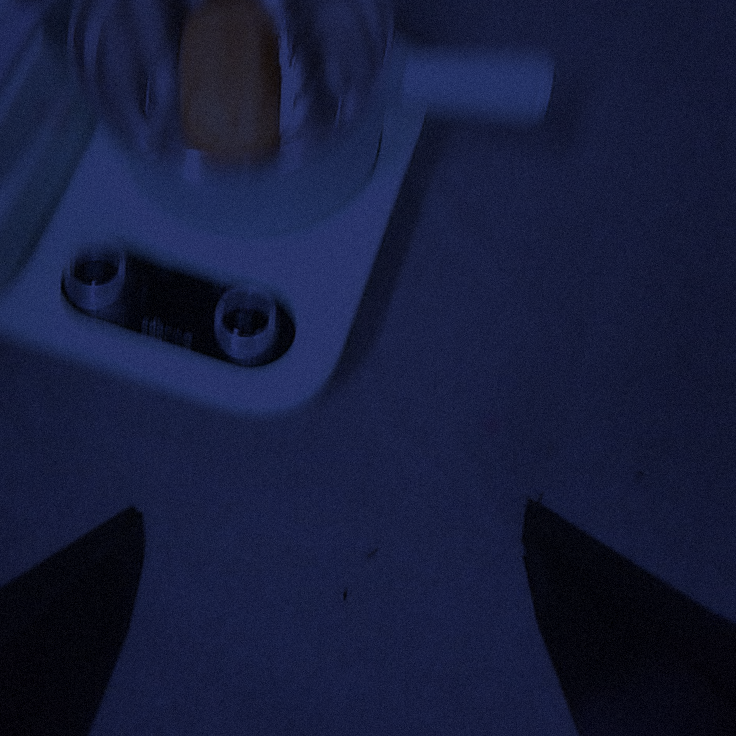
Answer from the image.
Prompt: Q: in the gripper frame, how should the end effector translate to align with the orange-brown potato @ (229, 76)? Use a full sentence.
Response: The lateral and vertical move bringing the gripper in line with the orange-brown potato @ (229, 76) is 1.9in left and 3.0in up.

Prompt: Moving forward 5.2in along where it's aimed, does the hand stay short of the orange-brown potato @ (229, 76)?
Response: Yes

